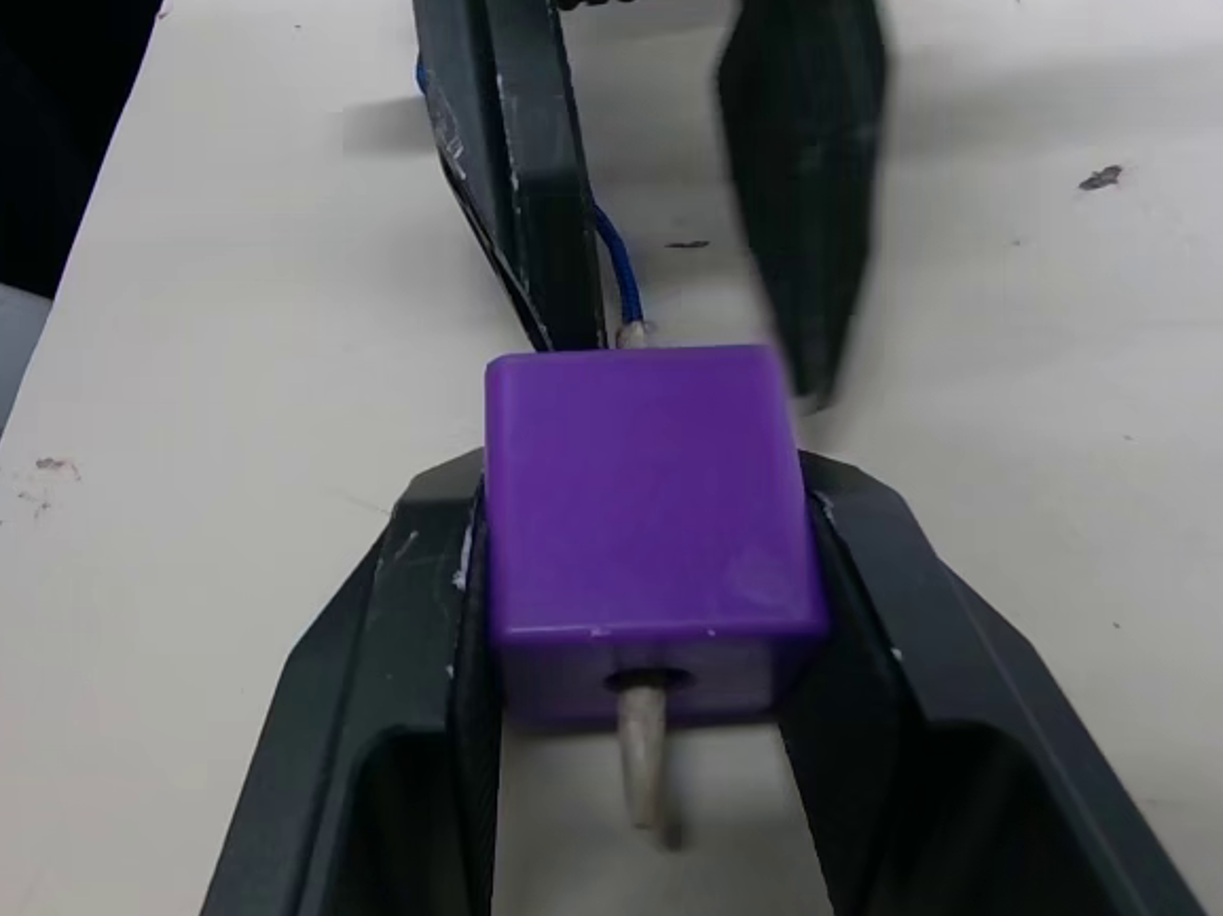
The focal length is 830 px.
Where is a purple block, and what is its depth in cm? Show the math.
Location: (652, 544)
Opposite edges: (489, 541), (808, 530)
Size in pixels = sqrt((808 - 489)^2 + (541 - 530)^2) = 319 px
True size: about 2.8 cm
Depth = focal length * true size / size in pixels = 830 * 2.8 / 319 = 7.3 cm
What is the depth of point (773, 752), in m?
0.086
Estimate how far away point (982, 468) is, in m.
0.101
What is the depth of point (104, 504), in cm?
11.1
